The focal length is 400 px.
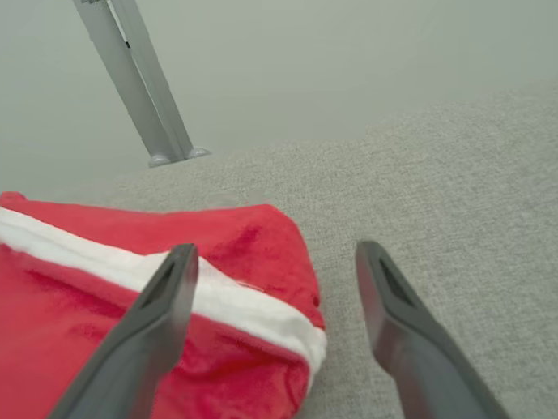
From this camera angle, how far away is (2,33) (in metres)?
0.521

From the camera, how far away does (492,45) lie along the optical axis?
0.545 metres

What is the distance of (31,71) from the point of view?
553 millimetres

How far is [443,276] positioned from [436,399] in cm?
10.6

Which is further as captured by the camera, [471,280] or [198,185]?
[198,185]

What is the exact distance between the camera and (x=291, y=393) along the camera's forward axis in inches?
4.34

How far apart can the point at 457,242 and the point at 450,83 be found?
0.468m

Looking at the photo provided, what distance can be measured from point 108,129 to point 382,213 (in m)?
0.527

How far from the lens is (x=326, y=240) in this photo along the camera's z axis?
19.7 centimetres

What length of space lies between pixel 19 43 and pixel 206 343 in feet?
1.959

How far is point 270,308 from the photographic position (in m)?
0.117

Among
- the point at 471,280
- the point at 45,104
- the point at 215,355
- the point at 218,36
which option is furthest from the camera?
the point at 45,104

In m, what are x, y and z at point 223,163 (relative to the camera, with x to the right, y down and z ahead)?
(-0.041, -0.034, 0.297)

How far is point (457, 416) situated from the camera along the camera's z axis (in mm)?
63

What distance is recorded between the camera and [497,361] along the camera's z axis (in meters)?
0.132

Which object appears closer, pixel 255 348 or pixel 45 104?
pixel 255 348

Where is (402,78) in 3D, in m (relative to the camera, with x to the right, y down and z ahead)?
(0.173, -0.182, 0.568)

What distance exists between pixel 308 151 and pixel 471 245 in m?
0.139

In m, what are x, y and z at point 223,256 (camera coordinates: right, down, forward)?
(-0.018, 0.016, 0.134)

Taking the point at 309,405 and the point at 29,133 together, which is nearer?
the point at 309,405

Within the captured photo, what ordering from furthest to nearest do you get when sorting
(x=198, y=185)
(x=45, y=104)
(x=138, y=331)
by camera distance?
(x=45, y=104), (x=198, y=185), (x=138, y=331)

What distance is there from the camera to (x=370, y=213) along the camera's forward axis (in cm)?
20.7

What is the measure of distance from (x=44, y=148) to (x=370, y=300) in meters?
0.671
